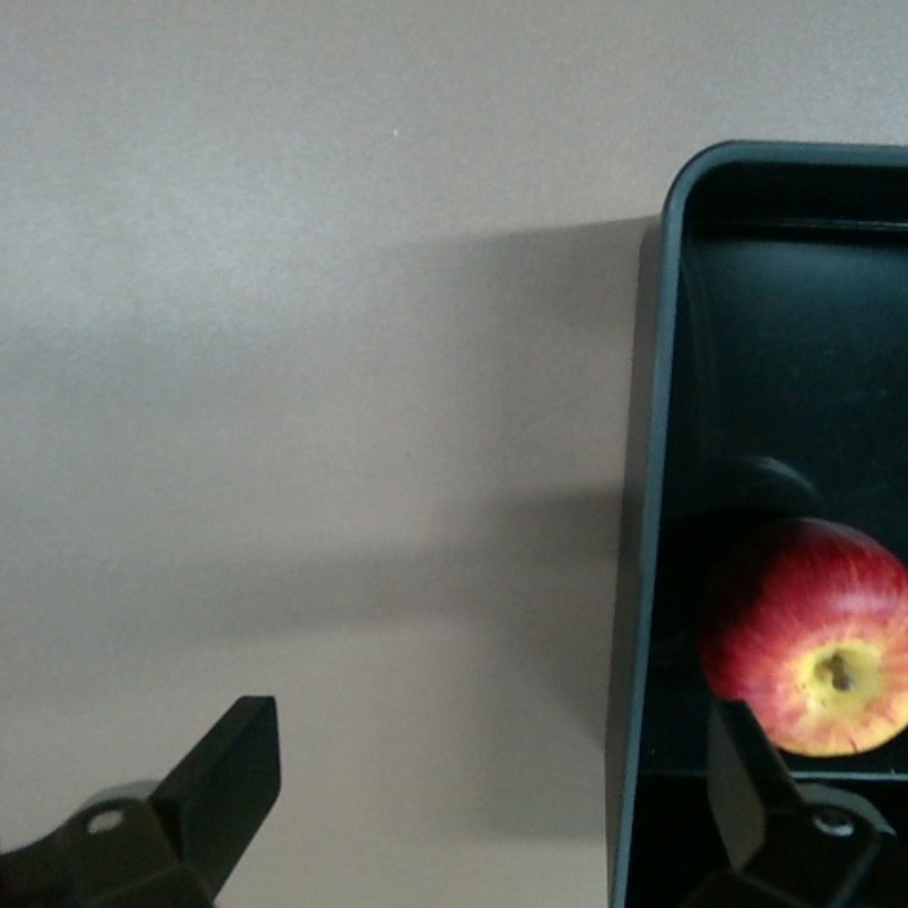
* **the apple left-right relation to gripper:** Right.
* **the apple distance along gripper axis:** 52mm.
